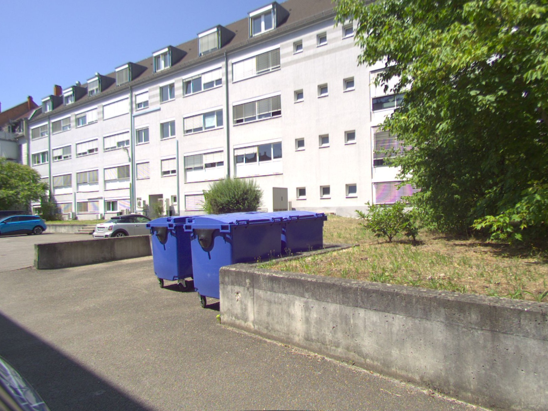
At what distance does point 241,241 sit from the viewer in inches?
181

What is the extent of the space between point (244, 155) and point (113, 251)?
15147 millimetres

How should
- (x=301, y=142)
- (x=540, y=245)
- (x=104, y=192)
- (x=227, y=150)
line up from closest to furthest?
(x=540, y=245), (x=301, y=142), (x=227, y=150), (x=104, y=192)

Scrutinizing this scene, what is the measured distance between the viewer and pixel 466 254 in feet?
15.1

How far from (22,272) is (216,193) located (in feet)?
37.3

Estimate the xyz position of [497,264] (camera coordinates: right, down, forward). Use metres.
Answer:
(2.61, 0.67, 3.95)

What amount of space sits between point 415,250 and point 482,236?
2.74 m

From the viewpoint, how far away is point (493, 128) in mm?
5439

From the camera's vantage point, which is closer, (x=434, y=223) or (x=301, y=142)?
(x=434, y=223)

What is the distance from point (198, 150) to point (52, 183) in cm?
2390

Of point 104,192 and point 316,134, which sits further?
point 104,192

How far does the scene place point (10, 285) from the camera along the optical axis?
7.17 metres

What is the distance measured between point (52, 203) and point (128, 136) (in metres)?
15.8

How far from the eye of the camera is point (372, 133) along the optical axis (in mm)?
19153

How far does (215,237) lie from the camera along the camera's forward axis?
4.64 meters

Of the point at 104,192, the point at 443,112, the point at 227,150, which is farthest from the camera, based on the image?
the point at 104,192

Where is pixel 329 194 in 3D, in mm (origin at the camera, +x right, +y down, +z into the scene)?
(3421, -649, 20747)

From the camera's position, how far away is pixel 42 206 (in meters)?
37.4

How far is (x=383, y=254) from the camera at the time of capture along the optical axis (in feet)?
15.8

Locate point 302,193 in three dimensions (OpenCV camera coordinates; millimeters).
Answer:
(1871, -724, 21821)

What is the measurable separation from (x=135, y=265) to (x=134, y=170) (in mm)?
24179

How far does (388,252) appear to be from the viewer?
5.19m

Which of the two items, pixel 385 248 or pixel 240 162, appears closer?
pixel 385 248
